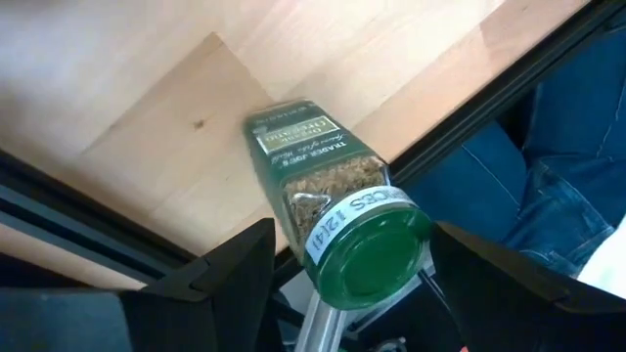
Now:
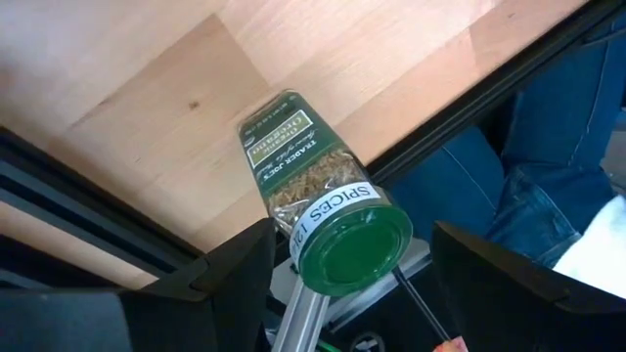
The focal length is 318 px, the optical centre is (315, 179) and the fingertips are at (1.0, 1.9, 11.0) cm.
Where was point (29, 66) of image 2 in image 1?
[37, 98]
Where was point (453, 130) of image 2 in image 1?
[469, 130]
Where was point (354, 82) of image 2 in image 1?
[363, 88]
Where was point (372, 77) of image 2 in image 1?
[381, 82]
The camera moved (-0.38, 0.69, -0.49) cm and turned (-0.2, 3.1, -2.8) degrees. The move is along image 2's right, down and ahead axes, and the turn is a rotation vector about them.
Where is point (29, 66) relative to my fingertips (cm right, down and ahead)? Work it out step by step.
In image 1: (37, 98)
Lens distortion: small
Without the rotation = (37, 98) rotated by (0.2, -3.1, 2.8) degrees = (9, 78)
Shift in x = 9 - 29 = -20 px
Pixels from centre = 9 - 315 = -306 px
Depth = (focal length * move right - pixels from centre * move ahead) / shift = (318 * (-0.38) - (-306) * (-0.49)) / (-20) = (-120.84 - 149.94) / (-20) = -270.78 / (-20) = 13.5 cm
Right of the camera: about -12.3 cm
Down from the camera: about -4.9 cm
From the fingertips = (right, down, depth) - fingertips = (-12.3, -4.9, 13.5) - (1.0, 1.9, 11.0) = (-13.3, -6.8, 2.5) cm
Between the fingers? no
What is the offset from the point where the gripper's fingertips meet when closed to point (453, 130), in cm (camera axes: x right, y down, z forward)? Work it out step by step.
In image 1: (469, 130)
Lens distortion: small
Without the rotation = (469, 130) rotated by (0.2, -3.1, 2.8) degrees = (451, 137)
Shift in y = 137 - 130 = 7 px, too small to triangulate
Estimated depth: about 24.9 cm
Right of the camera = (x - centre x) * depth / focal length = (453 - 315) * 24.9 / 318 = 10.8 cm
Down from the camera = (y - centre y) * depth / focal length = (130 - 179) * 24.9 / 318 = -3.8 cm
From the fingertips = (right, down, depth) - fingertips = (10.8, -3.8, 24.9) - (1.0, 1.9, 11.0) = (9.8, -5.7, 13.9) cm
Between the fingers? no
